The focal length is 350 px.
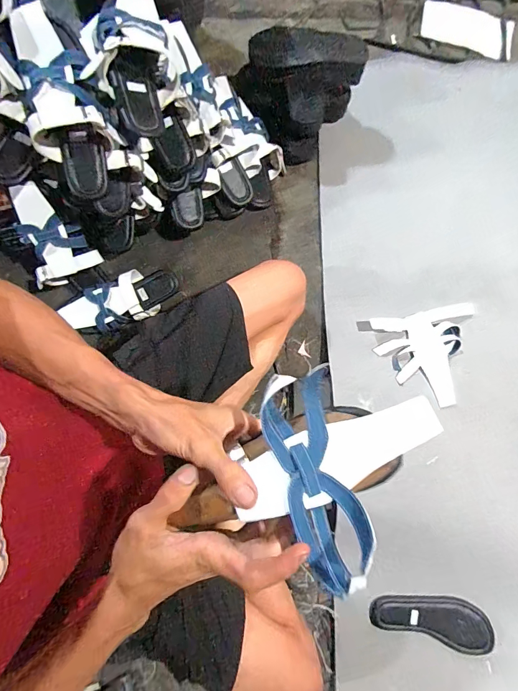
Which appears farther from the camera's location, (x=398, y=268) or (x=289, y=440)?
(x=398, y=268)

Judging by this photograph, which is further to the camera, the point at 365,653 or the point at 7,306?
the point at 365,653

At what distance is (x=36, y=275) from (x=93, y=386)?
1.330 ft

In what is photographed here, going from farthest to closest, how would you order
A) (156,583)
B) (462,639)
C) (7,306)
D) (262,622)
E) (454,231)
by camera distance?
(454,231)
(462,639)
(262,622)
(7,306)
(156,583)

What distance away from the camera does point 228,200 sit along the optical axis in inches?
27.89

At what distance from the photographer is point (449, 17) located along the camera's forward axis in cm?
90.2

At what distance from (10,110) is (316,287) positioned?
22.58 inches

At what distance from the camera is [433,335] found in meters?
0.725

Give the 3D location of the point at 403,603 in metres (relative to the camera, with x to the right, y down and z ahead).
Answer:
(0.269, 0.479, 0.657)

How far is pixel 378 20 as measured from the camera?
34.21 inches

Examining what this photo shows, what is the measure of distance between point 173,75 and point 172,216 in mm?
233

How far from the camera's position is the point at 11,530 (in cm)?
37.0

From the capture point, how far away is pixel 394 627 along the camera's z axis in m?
0.657

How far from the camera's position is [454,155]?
0.837m

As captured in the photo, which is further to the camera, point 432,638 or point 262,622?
point 432,638

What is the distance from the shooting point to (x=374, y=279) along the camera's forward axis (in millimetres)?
760

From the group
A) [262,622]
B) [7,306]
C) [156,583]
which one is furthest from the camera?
[262,622]

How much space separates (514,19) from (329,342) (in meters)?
1.001

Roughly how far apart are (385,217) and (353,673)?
899mm

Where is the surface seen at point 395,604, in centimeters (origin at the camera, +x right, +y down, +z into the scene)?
(25.4, 48.1, 65.7)

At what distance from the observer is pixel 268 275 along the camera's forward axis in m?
0.628

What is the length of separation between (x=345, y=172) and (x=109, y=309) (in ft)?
1.938

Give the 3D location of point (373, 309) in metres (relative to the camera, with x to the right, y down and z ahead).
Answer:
(0.240, -0.075, 0.743)
